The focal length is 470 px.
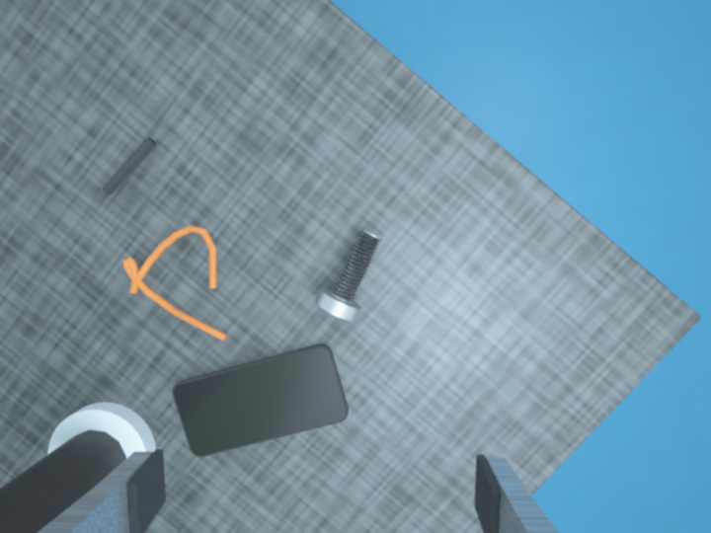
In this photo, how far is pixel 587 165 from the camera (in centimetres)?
109.1

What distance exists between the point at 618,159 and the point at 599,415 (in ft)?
2.876

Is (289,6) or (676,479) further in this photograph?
(676,479)

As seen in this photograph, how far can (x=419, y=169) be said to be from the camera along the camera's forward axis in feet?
1.287

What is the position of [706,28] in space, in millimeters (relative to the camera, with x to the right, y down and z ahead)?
(789, -536, 1051)

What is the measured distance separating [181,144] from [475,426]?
0.354 metres

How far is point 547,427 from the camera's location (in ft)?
1.337

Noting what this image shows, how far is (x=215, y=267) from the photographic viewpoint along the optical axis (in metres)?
0.405

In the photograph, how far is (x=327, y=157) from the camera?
0.395 metres

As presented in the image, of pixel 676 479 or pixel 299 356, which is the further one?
pixel 676 479

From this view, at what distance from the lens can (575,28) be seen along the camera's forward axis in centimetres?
106.5

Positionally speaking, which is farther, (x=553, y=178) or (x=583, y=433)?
(x=553, y=178)

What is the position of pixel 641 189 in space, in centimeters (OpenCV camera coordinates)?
(66.7, -18.1, 109.0)

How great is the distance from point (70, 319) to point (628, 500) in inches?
51.47

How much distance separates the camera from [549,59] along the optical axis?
1.074 m

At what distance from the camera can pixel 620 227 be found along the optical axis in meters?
1.101

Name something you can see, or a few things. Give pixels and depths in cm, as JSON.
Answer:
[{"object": "bolt", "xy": [349, 281], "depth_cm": 37.8}, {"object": "phone", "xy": [261, 400], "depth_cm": 41.0}]

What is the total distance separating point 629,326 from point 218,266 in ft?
1.167
